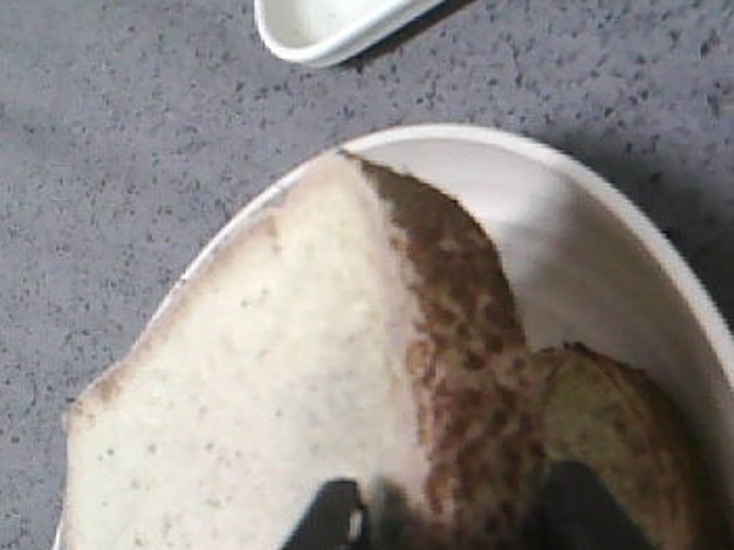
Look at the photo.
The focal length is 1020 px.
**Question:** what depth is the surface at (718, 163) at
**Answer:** 18.5 centimetres.

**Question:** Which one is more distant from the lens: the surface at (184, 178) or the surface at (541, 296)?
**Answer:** The surface at (184, 178).

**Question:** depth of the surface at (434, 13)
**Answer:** 26.1 centimetres.

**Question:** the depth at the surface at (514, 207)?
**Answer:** 19.5 centimetres.

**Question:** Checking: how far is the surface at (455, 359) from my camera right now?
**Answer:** 10.6 centimetres.

